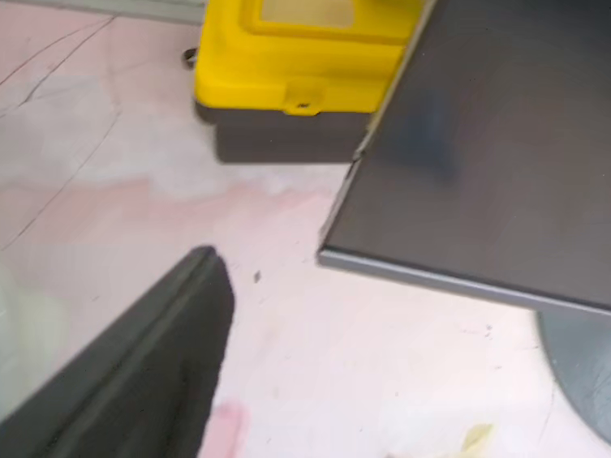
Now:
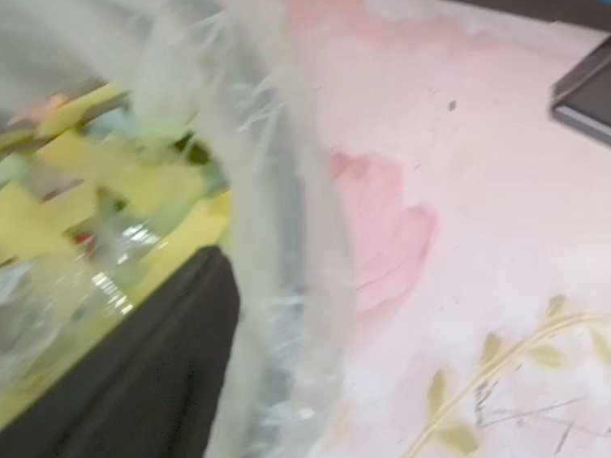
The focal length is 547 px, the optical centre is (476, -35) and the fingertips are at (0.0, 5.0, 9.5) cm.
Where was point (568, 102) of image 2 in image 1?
[328, 244]
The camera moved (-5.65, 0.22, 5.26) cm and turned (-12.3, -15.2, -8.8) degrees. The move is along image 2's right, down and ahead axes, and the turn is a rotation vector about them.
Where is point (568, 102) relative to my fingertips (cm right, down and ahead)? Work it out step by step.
In image 1: (328, 244)
Lens distortion: small
Corrected for the turn = (328, 244) rotated by (12.3, 15.2, 8.8) degrees = (454, 89)
Disparity in x = 454 − 568 = -114 px
Pixels from centre = 454 − 476 = -22 px
Depth = (focal length × move right − pixels from centre × move ahead) / disparity = (547 × (-5.65) − (-22) × 5.26) / (-114) = (-3090.55 − (-115.72)) / (-114) = -2974.83 / (-114) = 26.1 cm
Right of the camera ≈ 4.4 cm
Down from the camera ≈ 6.1 cm
Offset = (right, down, depth) − fingertips = (4.4, 6.1, 26.1) − (0.0, 5.0, 9.5) = (4.4, 1.1, 16.6) cm
Would closing now pinch that exact spot? no
